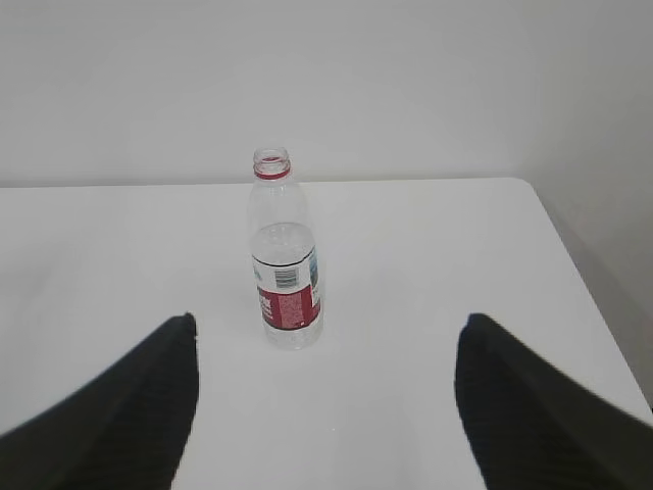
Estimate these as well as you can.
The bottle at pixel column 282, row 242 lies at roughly 44.2 centimetres from the camera.
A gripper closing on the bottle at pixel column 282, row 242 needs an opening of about 5.9 centimetres.
